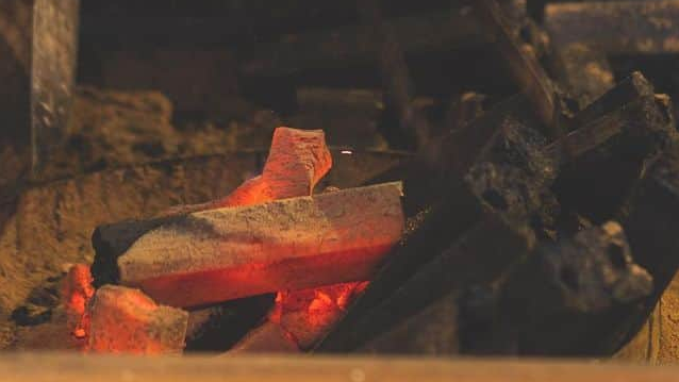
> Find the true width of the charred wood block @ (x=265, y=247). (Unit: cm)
5 cm.
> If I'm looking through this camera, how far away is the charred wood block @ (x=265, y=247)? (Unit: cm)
92 cm.
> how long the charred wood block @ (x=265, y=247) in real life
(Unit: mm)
158 mm.
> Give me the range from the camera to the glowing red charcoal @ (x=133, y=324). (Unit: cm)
89 cm.
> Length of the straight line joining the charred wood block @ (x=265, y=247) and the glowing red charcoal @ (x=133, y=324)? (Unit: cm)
8 cm.
